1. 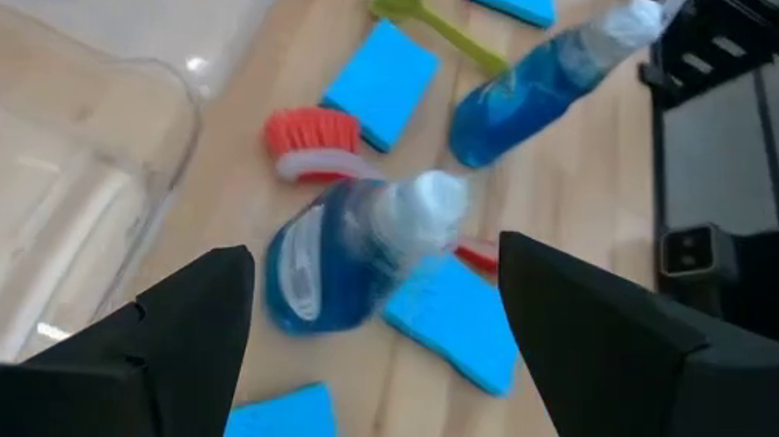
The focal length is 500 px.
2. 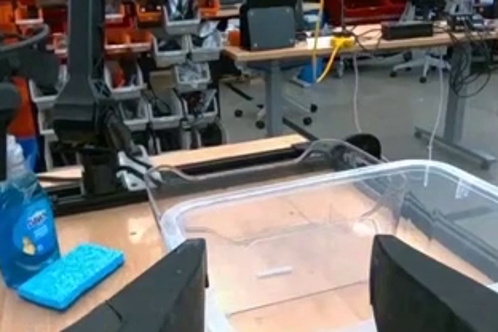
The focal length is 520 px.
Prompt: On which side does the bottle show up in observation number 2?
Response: left

